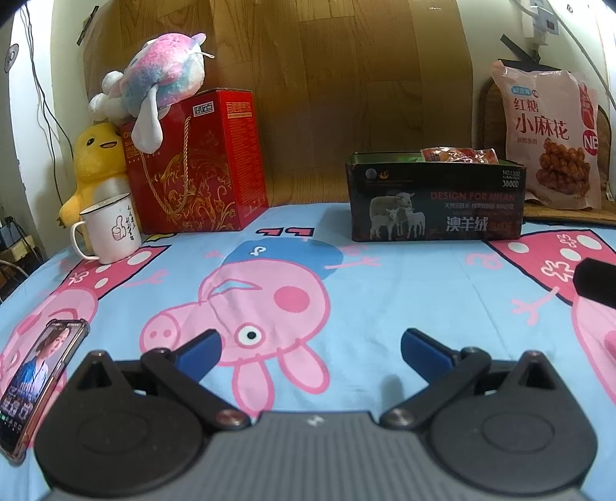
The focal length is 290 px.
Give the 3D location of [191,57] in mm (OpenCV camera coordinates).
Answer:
(-182, -303, 307)

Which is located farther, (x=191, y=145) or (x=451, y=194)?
(x=191, y=145)

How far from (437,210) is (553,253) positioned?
0.472 feet

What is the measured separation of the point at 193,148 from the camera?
1.103 feet

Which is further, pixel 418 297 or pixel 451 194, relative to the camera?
pixel 451 194

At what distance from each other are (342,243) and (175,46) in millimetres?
369

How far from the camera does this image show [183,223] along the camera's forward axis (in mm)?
401

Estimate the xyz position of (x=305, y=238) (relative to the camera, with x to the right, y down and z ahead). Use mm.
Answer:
(-11, -30, 325)

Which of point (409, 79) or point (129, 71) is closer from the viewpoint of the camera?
point (129, 71)

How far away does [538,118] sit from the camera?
29.1cm

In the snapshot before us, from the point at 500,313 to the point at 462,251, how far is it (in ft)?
0.321

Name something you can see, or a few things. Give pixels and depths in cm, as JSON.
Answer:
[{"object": "cartoon-print sheet", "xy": [385, 293], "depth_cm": 21.8}, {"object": "small orange snack packet", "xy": [458, 155], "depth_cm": 27.3}, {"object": "dark box", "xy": [435, 200], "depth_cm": 26.6}]

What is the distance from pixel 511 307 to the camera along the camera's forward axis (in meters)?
0.177

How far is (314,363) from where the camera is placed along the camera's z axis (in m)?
0.165

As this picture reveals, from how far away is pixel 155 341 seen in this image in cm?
19.2

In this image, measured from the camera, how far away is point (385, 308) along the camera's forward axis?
0.202 metres

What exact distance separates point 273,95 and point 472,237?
360 millimetres

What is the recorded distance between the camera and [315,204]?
1.448ft
